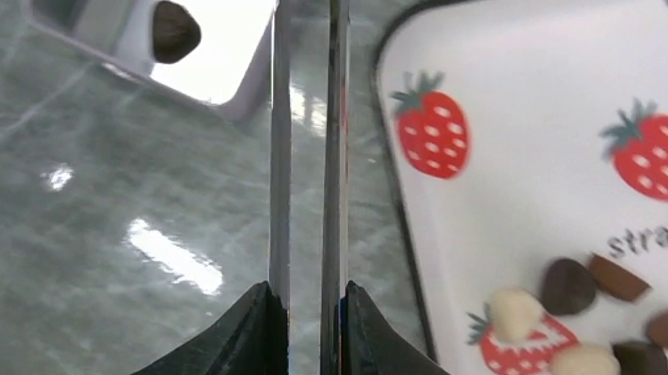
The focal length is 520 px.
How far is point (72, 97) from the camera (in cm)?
30.5
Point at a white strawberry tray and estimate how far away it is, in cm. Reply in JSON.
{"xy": [559, 105], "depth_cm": 30.4}
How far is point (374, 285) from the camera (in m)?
0.31
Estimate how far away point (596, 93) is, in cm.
30.3
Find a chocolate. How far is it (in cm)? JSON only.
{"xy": [568, 287], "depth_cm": 28.6}
